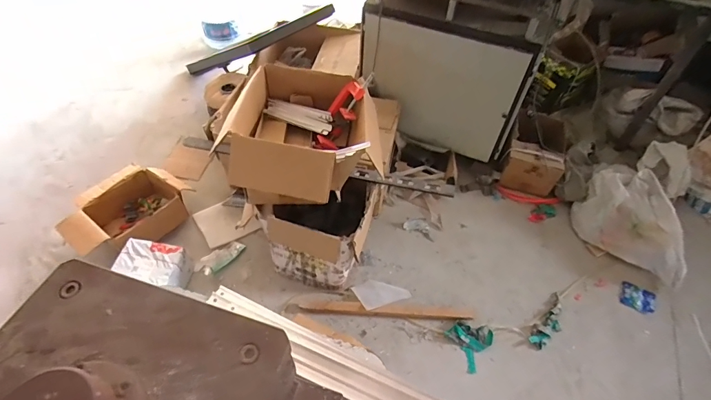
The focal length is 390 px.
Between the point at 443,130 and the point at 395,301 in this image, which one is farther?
the point at 443,130

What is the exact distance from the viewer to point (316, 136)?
1.33 meters

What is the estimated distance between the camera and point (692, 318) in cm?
153.7

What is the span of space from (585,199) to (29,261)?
2.38m

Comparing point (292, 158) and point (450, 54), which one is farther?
point (450, 54)

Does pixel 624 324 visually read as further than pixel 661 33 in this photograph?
No

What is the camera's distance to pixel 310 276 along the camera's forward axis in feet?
5.15

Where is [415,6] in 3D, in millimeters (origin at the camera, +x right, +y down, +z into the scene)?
(231, -750, 1528)

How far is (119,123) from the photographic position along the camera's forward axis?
217.3 cm

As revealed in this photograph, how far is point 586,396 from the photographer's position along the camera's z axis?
1.37 metres

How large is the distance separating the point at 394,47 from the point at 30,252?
1745 mm

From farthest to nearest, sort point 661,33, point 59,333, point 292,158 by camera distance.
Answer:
point 661,33 → point 292,158 → point 59,333

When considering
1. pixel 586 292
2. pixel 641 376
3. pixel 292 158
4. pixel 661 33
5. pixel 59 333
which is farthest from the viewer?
pixel 661 33

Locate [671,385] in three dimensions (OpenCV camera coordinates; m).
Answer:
(1.125, 0.661, 1.402)

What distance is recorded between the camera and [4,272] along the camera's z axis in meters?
1.53

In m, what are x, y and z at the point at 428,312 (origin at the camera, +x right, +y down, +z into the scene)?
(0.287, 0.444, 1.553)

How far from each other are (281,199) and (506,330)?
991 mm

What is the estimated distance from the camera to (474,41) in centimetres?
149.1

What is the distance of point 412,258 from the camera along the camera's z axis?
1.71m

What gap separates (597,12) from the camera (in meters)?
2.20

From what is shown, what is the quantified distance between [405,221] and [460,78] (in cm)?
67.3

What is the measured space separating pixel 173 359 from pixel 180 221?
154.5cm

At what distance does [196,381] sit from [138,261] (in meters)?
1.34
